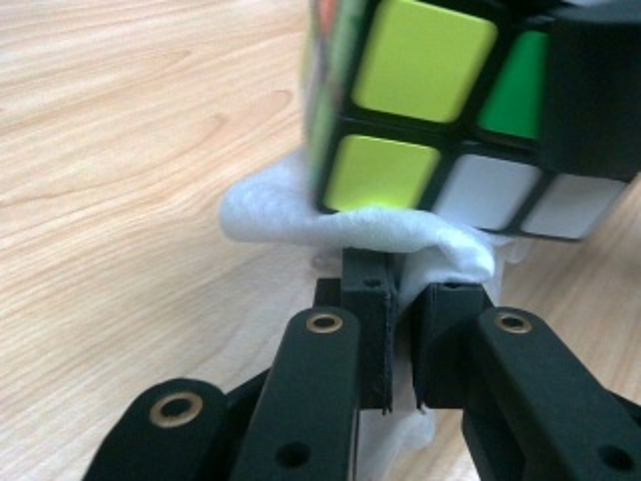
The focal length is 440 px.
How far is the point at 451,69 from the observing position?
8.2 cm

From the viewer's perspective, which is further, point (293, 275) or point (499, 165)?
point (293, 275)

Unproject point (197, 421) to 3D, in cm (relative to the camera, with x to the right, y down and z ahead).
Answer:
(-1.6, 2.3, 5.7)

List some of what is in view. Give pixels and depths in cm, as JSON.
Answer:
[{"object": "cube", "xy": [417, 69], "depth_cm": 8.3}, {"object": "folded white wipe", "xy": [349, 227], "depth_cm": 9.0}]

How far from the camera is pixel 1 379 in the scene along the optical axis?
0.409 feet

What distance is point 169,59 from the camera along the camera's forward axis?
0.805 feet

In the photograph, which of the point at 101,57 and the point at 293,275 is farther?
the point at 101,57

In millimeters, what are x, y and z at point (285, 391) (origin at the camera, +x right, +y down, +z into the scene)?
(-5, 20, 58)

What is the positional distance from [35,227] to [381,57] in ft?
0.459

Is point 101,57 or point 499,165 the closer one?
point 499,165

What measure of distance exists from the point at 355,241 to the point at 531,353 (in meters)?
0.041

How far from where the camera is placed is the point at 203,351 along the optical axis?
0.444ft

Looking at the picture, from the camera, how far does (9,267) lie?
14.8 centimetres

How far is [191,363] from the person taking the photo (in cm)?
13.2

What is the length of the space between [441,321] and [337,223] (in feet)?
0.096

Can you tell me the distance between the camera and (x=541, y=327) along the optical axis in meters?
0.068

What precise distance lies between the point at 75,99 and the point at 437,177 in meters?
0.190

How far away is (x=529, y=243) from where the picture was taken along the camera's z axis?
0.180 m
